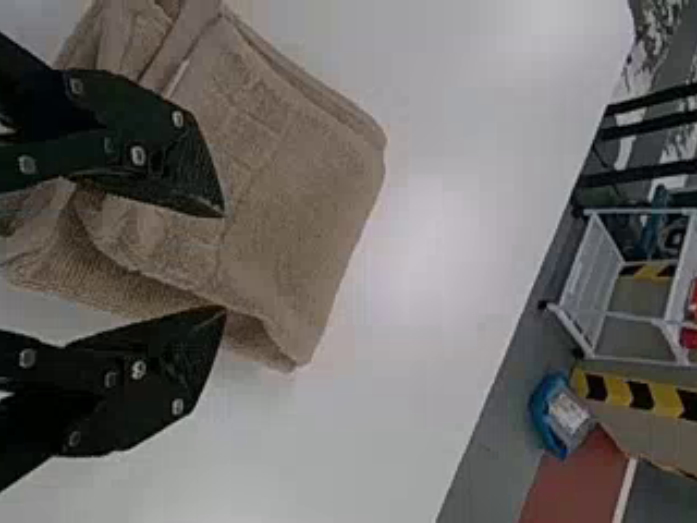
Operator: What depth does the camera see point (175, 68) at?
A) 13.2 centimetres
B) 26.9 centimetres
Robot: B
Operator: what is distance of point (451, 173) to the camera
A) 21.4 centimetres
B) 45.6 centimetres
Robot: B
Operator: Given point (469, 299) and point (543, 430), return the one farther from the camera.
A) point (543, 430)
B) point (469, 299)
Robot: A
Operator: What depth would a depth sensor at the camera report for point (340, 478)?
A) 21.5 centimetres
B) 37.6 centimetres
Robot: B
Operator: nearer the camera? point (480, 284) or point (186, 240)
A) point (480, 284)
B) point (186, 240)
Robot: B
